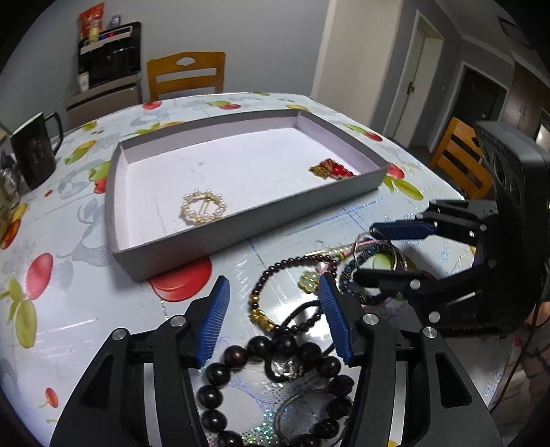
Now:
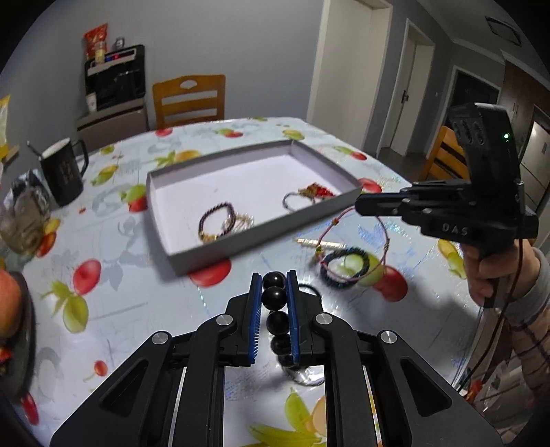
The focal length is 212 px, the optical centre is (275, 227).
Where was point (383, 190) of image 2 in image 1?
[406, 175]
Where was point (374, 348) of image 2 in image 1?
on the gripper
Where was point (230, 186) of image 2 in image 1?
[220, 159]
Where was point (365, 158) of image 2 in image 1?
[381, 140]
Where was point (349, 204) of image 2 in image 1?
[372, 188]
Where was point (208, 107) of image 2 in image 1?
[206, 85]
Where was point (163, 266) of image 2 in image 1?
[116, 266]
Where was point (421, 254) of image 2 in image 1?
[455, 256]
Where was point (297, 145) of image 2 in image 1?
[305, 116]
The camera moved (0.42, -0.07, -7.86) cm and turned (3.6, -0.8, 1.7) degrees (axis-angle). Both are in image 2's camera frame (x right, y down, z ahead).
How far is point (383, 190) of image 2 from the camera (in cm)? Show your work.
Match in image 1: (406, 175)
Lens distortion: too large to triangulate
Estimated depth ≈ 38.6 cm
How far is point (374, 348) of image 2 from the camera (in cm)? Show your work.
Match in image 1: it moves with the camera, so can't triangulate
Estimated depth ≈ 6.2 cm
